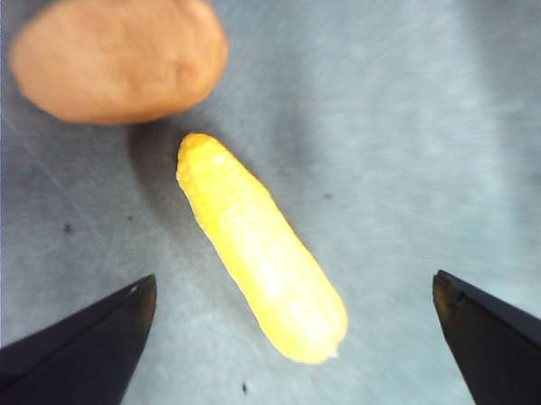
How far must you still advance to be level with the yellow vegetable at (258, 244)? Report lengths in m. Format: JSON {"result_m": 0.07}
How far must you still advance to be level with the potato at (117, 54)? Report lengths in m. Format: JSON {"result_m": 0.07}
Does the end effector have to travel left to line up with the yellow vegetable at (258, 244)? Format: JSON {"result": true}
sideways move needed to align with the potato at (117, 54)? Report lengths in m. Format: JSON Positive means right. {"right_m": -0.07}
